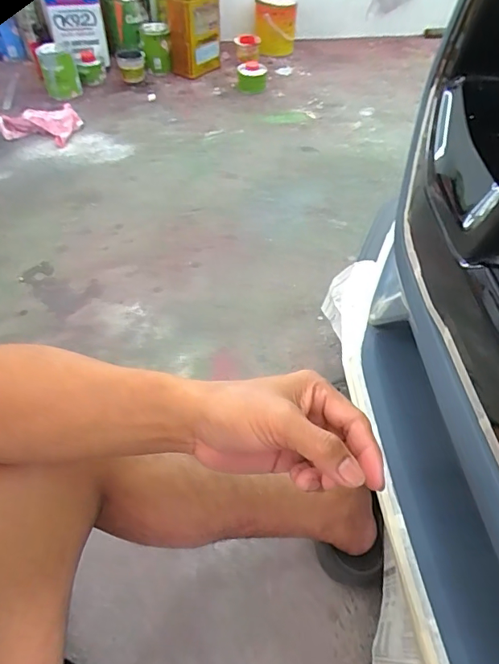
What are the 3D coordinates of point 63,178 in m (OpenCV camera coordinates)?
(-0.486, -0.404, 1.215)

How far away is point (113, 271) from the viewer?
98.0 centimetres

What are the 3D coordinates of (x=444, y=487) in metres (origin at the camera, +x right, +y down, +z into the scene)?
(0.203, 0.162, 0.482)

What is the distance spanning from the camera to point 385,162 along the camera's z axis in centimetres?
125.4

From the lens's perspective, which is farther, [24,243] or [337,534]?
[24,243]

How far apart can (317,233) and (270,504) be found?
0.69m

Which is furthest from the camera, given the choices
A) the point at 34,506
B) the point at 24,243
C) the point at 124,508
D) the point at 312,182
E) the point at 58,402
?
the point at 312,182

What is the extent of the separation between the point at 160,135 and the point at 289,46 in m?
0.64

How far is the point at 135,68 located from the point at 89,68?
14.7 centimetres

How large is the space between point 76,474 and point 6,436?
3.59 inches

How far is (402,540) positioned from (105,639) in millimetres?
383

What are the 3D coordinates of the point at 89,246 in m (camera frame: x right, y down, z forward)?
(-0.354, -0.190, 1.028)

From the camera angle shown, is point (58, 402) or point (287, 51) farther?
point (287, 51)

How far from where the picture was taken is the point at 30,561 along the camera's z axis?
0.41m

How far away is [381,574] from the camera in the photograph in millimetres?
574

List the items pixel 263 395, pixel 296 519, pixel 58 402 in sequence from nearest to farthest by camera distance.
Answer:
pixel 263 395, pixel 58 402, pixel 296 519

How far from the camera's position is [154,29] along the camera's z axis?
151.6 centimetres

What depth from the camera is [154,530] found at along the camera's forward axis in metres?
0.47

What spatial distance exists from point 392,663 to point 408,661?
0.03 m

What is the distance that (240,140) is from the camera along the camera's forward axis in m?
1.29

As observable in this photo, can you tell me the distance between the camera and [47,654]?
41.3 centimetres

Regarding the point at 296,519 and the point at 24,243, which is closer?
the point at 296,519

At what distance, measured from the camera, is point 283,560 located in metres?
0.61
